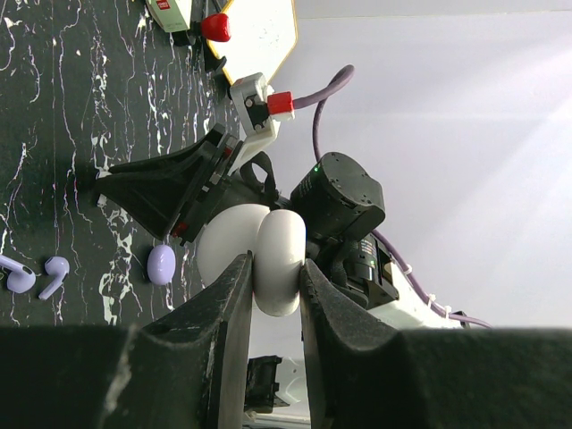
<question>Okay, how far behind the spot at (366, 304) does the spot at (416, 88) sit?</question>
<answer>494 mm</answer>
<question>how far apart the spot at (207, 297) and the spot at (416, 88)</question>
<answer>869 mm</answer>
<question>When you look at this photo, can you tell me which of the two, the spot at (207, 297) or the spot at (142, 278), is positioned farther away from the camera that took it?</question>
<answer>The spot at (142, 278)</answer>
